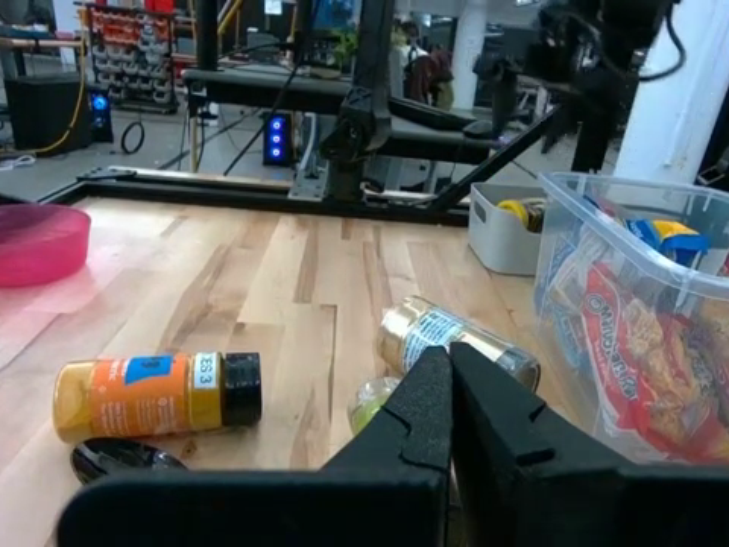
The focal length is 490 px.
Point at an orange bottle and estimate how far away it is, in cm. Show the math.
Position in the image: (157, 391)
Opposite edges: (153, 355), (160, 434)
Apparent size = √((160 - 153)² + (434 - 355)²) = 79 px
True size ≈ 4.7 cm
Depth = focal length · true size / apparent size = 490 · 4.7 / 79 = 29.2 cm
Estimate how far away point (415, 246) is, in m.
0.661
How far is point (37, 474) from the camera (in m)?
0.269
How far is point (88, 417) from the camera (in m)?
0.268
